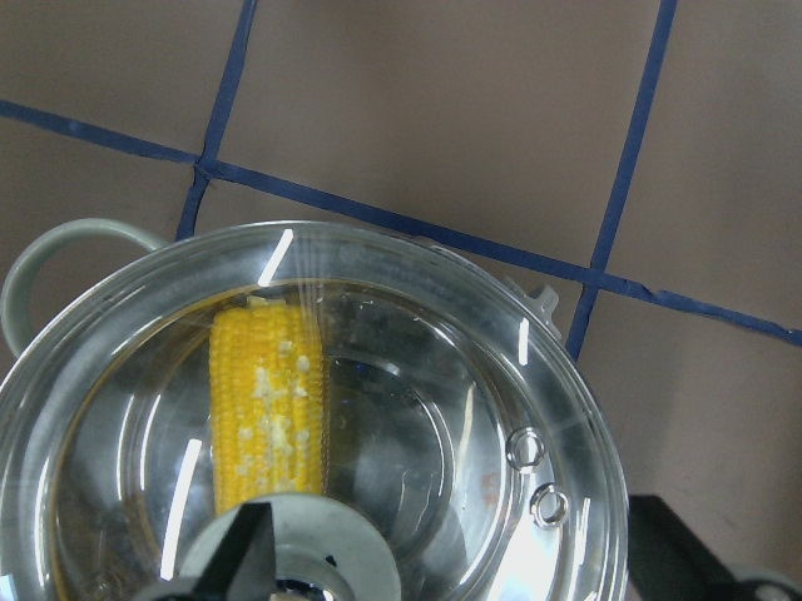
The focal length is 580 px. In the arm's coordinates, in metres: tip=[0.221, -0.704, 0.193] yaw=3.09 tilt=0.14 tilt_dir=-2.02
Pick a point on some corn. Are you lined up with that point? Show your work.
Corn: at (266, 353)
Where the gripper would land: (411, 415)
Offset right in the image ≈ -0.061 m
Offset up in the image ≈ 0.040 m
Image right, in the arm's axes = (cos(yaw), sin(yaw)) = (cos(3.09), sin(3.09)) = (-0.999, 0.052)
Image up, in the arm's axes = (-sin(yaw), cos(yaw)) = (-0.052, -0.999)
Move = offset right × image right + offset up × image up = -0.061 × (-0.999, 0.052) + 0.040 × (-0.052, -0.999) = (0.059, -0.043) m
New position = tip + move = (0.221, -0.704) + (0.059, -0.043) = (0.280, -0.747) m
Length of the move = √(0.059² + (-0.043)²) = 0.073 m
Lined up (within 0.02 m)? 0.073 ≥ 0.02, so no
